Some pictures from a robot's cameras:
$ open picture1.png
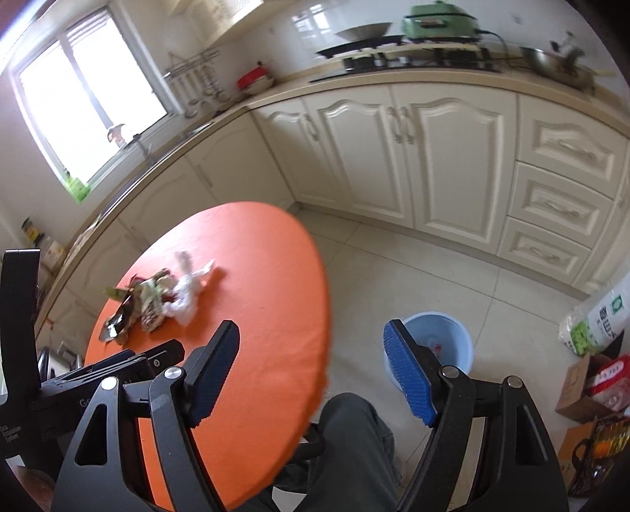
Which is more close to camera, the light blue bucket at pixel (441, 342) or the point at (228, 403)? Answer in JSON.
{"value": "point at (228, 403)"}
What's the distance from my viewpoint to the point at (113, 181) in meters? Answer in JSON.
{"value_m": 1.134}
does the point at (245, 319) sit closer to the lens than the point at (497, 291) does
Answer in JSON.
{"value": true}
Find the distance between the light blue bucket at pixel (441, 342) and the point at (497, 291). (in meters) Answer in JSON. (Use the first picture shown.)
{"value_m": 0.388}
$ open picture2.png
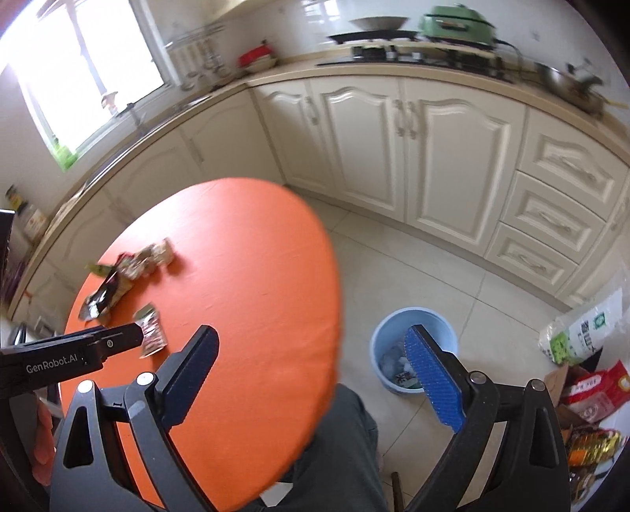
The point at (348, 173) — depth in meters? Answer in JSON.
{"value_m": 1.058}
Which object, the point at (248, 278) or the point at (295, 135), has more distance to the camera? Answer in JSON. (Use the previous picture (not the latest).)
{"value": "point at (295, 135)"}
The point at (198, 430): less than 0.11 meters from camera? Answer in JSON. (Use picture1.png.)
{"value": false}
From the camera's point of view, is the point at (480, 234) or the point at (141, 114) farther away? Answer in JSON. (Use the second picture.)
{"value": "point at (141, 114)"}
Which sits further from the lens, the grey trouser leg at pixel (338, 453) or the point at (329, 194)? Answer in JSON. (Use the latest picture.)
{"value": "point at (329, 194)"}
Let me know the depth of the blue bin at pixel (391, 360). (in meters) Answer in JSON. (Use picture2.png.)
{"value_m": 0.743}
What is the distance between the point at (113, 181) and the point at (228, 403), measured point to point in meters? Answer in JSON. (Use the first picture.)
{"value_m": 1.651}
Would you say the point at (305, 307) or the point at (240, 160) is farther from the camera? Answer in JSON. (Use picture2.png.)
{"value": "point at (240, 160)"}
